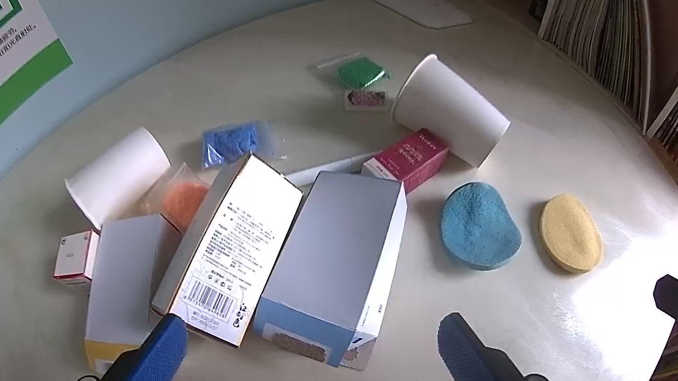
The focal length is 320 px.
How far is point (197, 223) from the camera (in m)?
0.190
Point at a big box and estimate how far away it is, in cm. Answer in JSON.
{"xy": [336, 264], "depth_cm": 18.5}
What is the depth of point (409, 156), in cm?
22.5
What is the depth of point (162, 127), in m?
0.311
